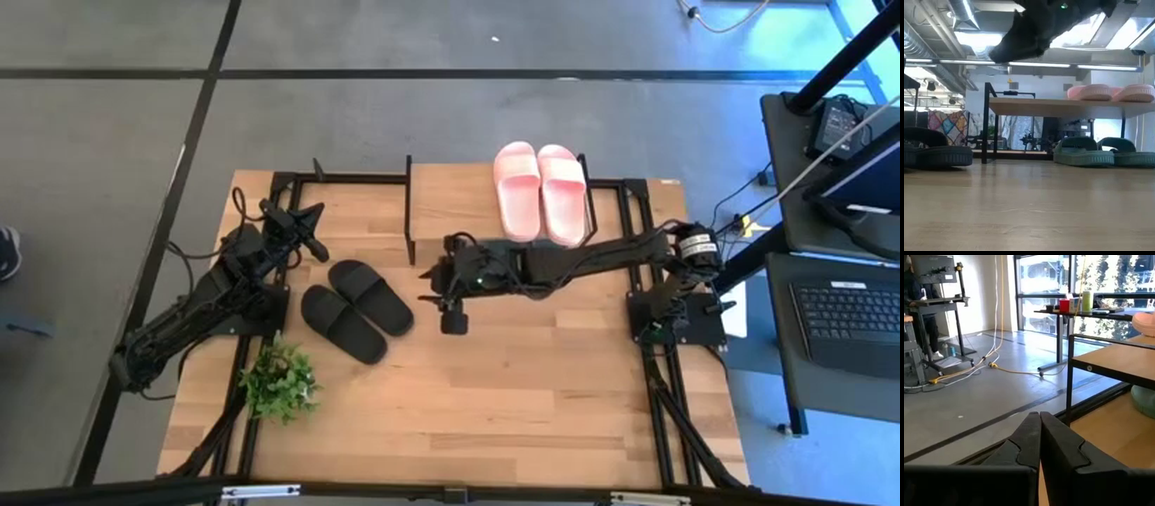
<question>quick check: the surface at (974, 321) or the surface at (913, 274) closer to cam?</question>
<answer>Comparing how far the surface at (974, 321) and the surface at (913, 274) are from the camera, the nearer is the surface at (913, 274).</answer>
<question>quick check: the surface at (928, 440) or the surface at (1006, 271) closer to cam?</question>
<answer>Comparing how far the surface at (928, 440) and the surface at (1006, 271) are from the camera, the nearer is the surface at (928, 440).</answer>
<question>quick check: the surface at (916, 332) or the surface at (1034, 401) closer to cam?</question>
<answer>Comparing how far the surface at (916, 332) and the surface at (1034, 401) are from the camera, the nearer is the surface at (1034, 401).</answer>
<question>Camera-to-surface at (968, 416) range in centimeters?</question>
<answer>Relative to the camera, the surface at (968, 416) sits at a depth of 186 cm.</answer>
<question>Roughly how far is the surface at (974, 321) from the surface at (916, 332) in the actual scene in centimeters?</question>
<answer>From the surface at (974, 321) to the surface at (916, 332) it is 166 cm.</answer>
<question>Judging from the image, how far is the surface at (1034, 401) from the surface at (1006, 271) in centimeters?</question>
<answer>As the crow flies, the surface at (1034, 401) to the surface at (1006, 271) is 289 cm.</answer>
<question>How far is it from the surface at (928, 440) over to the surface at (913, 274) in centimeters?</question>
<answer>The direct distance between the surface at (928, 440) and the surface at (913, 274) works out to 184 cm.</answer>
